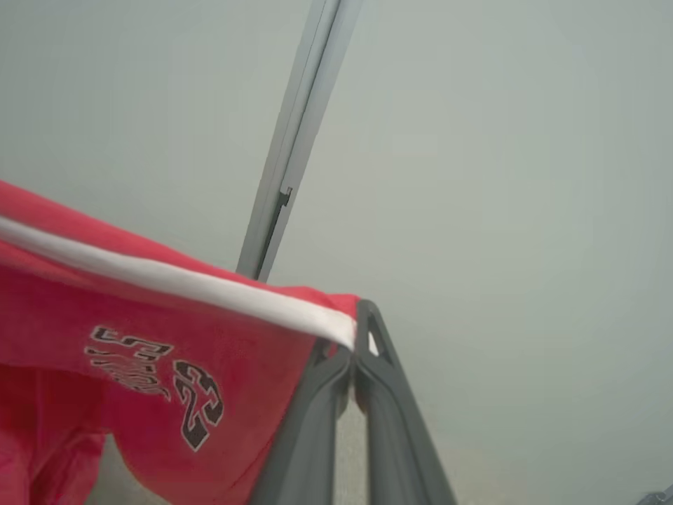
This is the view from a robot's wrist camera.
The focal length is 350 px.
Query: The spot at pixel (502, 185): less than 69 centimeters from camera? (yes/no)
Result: yes
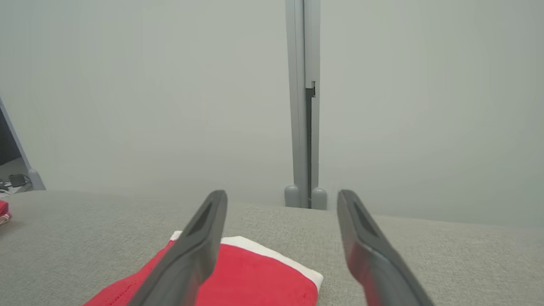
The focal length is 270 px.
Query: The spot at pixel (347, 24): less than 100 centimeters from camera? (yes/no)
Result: yes
